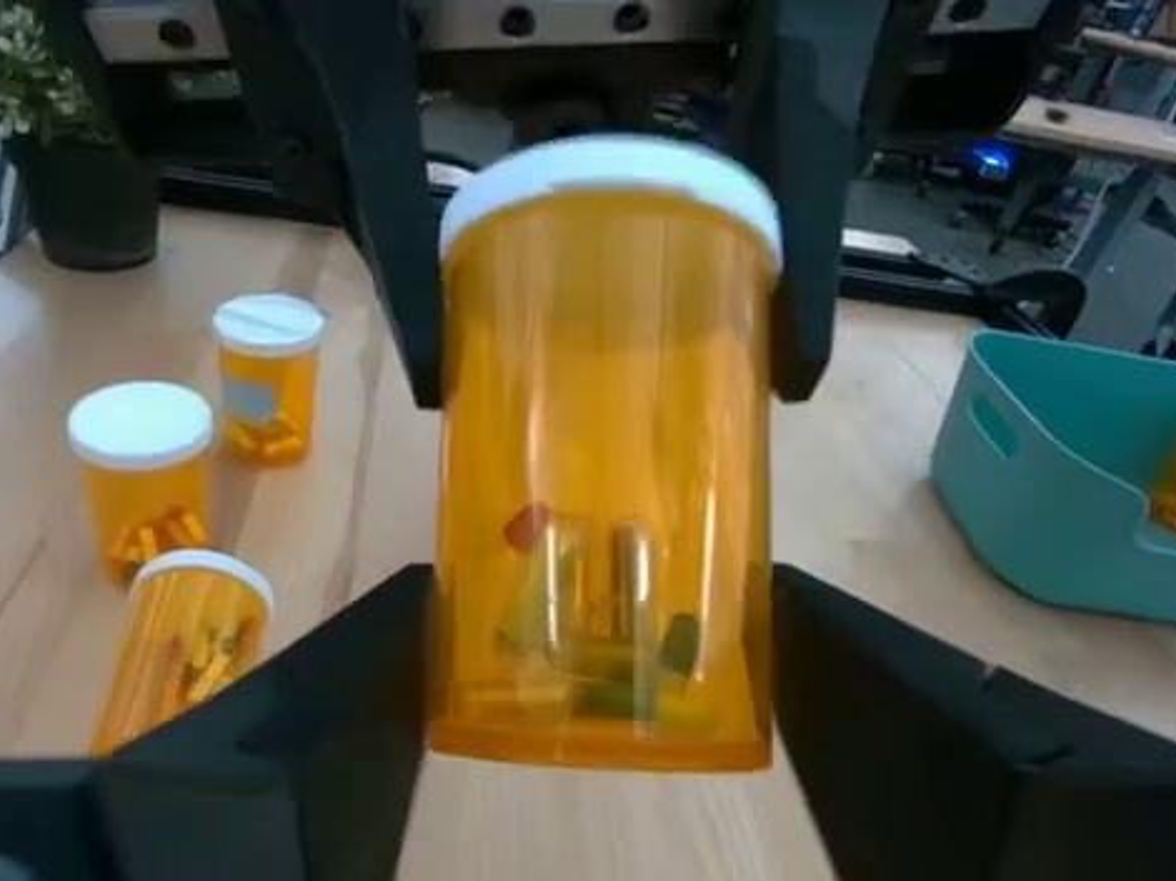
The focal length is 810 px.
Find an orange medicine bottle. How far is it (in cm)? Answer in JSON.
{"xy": [609, 234], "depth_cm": 8.8}
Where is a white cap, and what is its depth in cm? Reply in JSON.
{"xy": [143, 421], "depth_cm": 27.2}
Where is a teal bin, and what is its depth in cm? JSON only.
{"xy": [1072, 414], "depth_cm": 45.8}
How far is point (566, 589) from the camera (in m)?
0.082
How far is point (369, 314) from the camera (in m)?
0.499
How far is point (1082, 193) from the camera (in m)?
3.593
